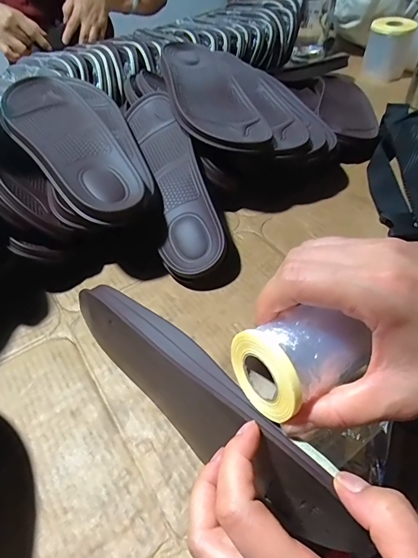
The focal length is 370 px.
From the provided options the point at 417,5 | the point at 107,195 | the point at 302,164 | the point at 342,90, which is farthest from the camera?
the point at 417,5

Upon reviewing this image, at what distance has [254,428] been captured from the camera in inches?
7.38

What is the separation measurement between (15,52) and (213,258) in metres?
0.724

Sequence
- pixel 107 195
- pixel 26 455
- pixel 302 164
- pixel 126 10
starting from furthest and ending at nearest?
pixel 126 10 > pixel 302 164 > pixel 107 195 > pixel 26 455

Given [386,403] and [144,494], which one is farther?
[144,494]

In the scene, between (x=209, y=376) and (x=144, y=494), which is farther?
(x=144, y=494)

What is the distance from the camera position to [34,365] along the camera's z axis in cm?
34.4

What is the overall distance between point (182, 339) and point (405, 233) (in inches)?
12.07

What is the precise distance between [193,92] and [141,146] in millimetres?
91

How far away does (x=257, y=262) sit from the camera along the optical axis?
0.414 meters

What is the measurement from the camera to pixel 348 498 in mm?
170

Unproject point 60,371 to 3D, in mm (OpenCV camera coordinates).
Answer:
(-137, 85, 338)

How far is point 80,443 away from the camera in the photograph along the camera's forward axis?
0.295m

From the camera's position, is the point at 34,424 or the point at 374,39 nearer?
the point at 34,424

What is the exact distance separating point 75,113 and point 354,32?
2.022 ft

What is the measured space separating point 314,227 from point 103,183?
0.249 meters

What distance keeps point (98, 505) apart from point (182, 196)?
0.297 meters

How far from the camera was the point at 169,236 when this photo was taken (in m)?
0.392

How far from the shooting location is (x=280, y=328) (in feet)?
0.624

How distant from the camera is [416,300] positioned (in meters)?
0.161

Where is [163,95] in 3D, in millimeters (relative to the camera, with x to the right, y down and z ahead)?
(-58, -235, 468)

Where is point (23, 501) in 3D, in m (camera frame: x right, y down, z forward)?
(-0.139, 0.167, 0.275)

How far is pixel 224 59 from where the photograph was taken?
19.91 inches
